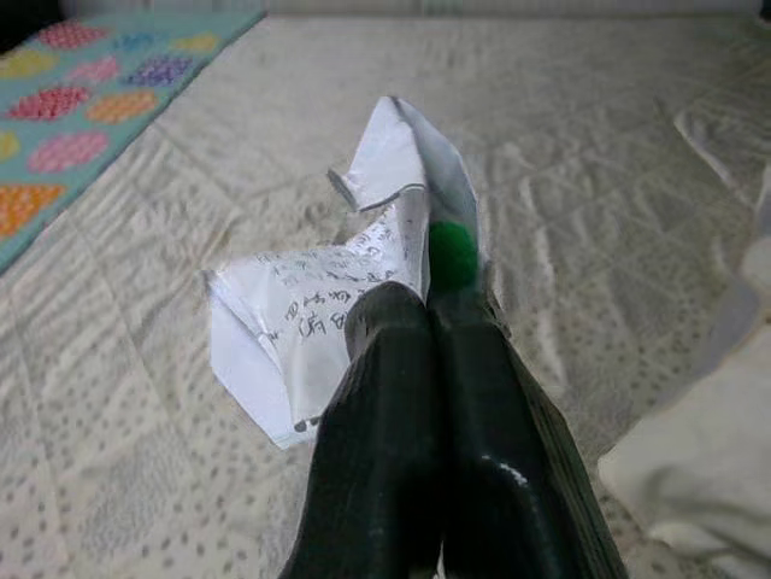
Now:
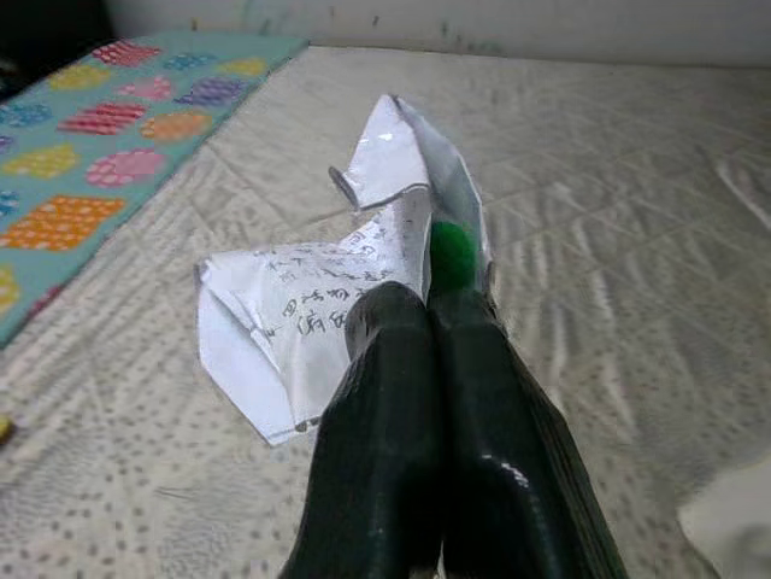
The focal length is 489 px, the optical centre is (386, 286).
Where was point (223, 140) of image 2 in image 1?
[171, 118]
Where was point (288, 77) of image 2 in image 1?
[241, 51]
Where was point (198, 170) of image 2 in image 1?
[143, 150]
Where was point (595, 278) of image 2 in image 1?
[539, 236]
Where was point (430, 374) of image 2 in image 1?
on the gripper
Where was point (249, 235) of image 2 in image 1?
[191, 213]
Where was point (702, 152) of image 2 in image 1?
[659, 104]
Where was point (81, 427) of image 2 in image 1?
[9, 413]
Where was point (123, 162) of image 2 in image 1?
[66, 147]
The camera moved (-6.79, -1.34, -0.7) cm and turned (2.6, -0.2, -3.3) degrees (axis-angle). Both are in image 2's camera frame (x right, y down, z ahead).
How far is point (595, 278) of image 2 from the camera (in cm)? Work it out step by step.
Match in image 1: (539, 236)
Lens distortion: small
Corrected for the turn = (539, 236) rotated by (-2.6, 0.2, 3.3) degrees = (542, 267)
Parallax in x = 542 - 595 = -53 px
Pixels from centre = 542 - 386 = 156 px
Depth = (focal length * move right - pixels from centre * move ahead) / parallax = (489 * (-6.79) - 156 * (-0.7)) / (-53) = (-3320.31 - (-109.2)) / (-53) = -3211.11 / (-53) = 60.6 cm
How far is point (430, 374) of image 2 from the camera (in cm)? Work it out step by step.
Match in image 1: it moves with the camera, so can't triangulate
Depth by eye ~ 6.9 cm
